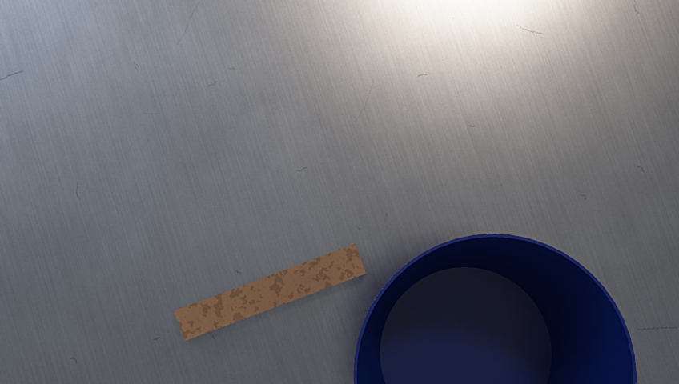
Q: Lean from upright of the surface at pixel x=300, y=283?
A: 90 degrees
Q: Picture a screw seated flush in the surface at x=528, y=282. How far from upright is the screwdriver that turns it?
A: 76 degrees
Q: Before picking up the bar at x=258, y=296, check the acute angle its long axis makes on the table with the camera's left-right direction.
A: 20 degrees
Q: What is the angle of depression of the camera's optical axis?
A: 86 degrees
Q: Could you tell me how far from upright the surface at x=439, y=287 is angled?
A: 90 degrees
